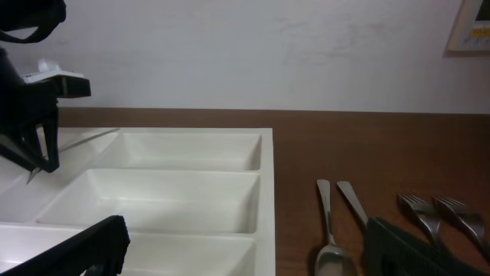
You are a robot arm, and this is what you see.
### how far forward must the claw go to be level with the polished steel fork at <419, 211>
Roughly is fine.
17 cm

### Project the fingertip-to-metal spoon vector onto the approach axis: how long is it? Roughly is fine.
11 cm

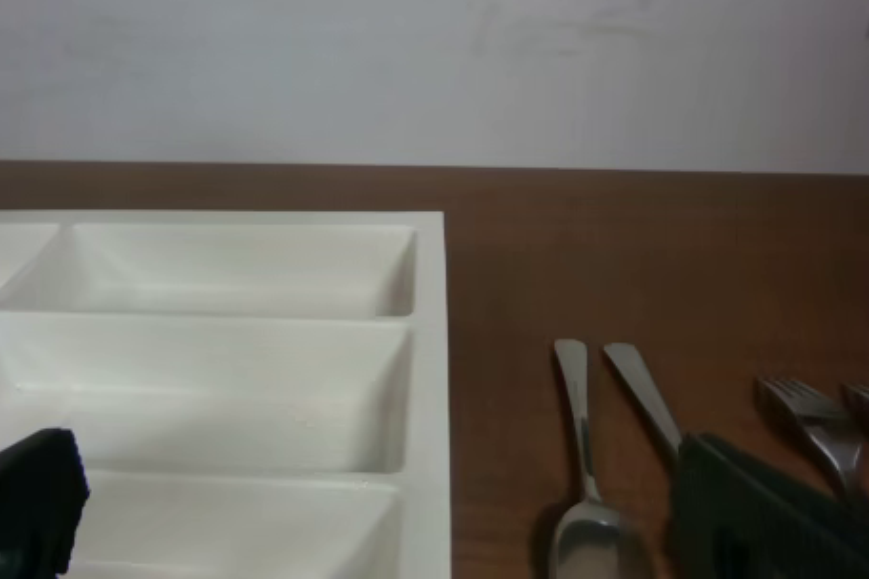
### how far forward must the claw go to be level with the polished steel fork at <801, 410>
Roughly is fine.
18 cm

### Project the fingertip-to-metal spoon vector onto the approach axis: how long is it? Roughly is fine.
11 cm

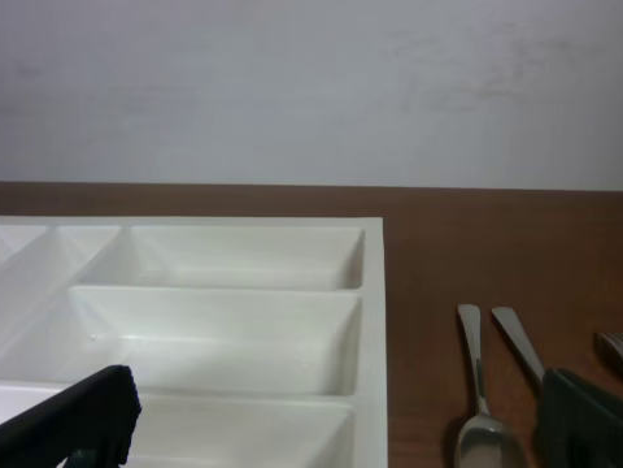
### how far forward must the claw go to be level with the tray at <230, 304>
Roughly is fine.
21 cm

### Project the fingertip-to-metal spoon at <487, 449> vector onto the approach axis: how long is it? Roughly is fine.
11 cm

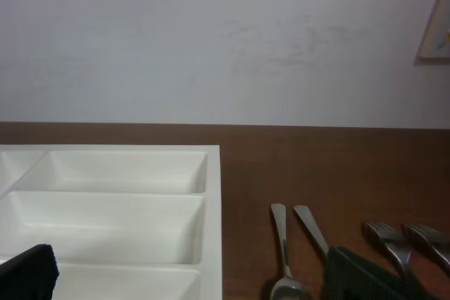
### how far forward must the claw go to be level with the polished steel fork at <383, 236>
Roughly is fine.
18 cm

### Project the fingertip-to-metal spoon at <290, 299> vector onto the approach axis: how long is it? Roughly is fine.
11 cm

